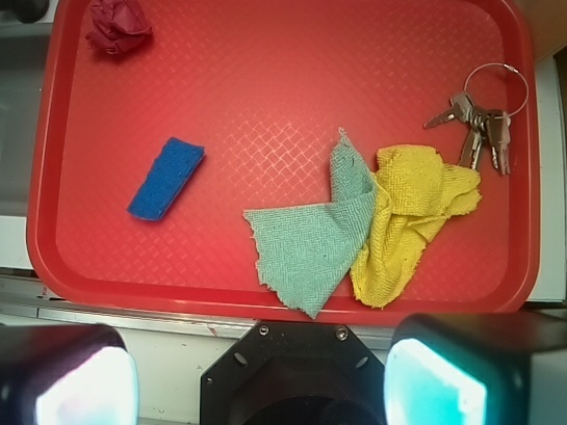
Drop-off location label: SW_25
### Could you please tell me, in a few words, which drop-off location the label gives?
SW_25

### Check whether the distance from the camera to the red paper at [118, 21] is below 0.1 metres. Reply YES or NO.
NO

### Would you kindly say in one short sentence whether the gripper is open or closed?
The gripper is open.

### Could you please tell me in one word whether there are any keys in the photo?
Yes

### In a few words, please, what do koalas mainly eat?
Eucalyptus leaves

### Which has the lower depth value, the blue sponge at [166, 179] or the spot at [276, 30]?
blue sponge

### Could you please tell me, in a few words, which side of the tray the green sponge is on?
Left side, but it's blue

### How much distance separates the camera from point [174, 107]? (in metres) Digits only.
0.278

